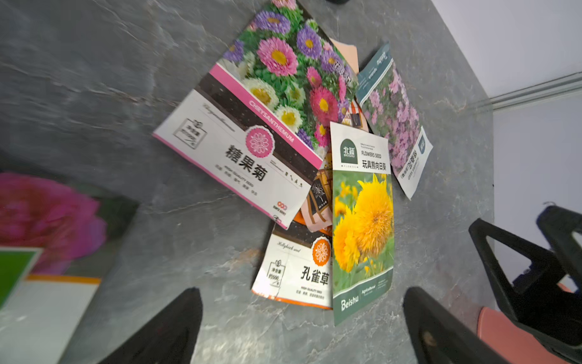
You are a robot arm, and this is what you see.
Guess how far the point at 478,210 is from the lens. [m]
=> 0.465 m
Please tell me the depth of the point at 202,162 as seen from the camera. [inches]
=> 5.7 in
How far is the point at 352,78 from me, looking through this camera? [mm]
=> 231 mm
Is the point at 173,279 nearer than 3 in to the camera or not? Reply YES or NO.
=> NO
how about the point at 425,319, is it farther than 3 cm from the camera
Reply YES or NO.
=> YES
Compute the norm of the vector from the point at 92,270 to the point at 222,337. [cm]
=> 8.7 cm
